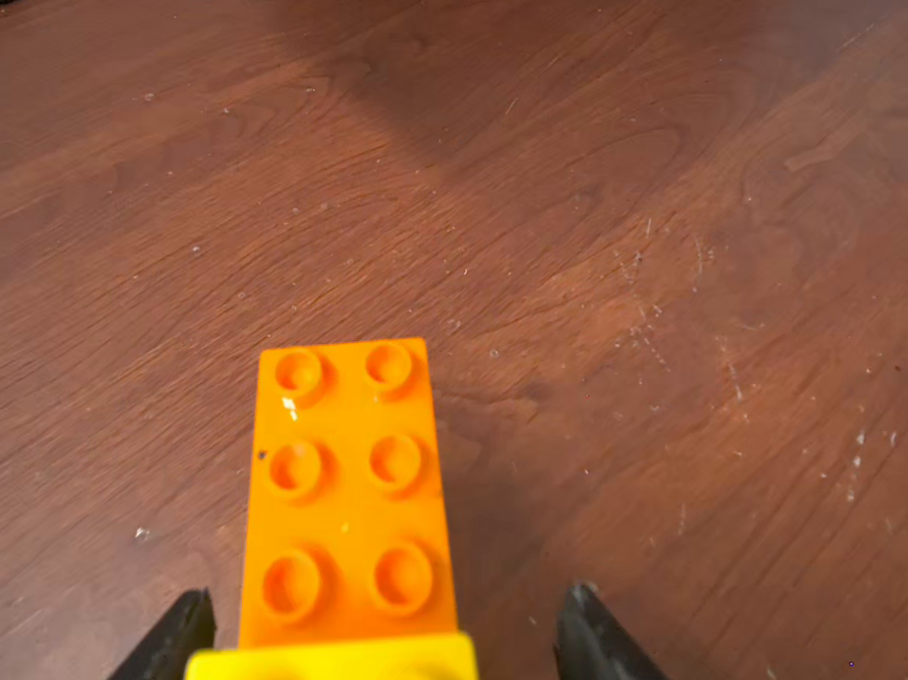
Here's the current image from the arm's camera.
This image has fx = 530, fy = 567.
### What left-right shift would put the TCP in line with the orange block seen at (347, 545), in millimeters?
Left 6mm.

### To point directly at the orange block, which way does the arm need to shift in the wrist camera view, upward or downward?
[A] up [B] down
[A] up

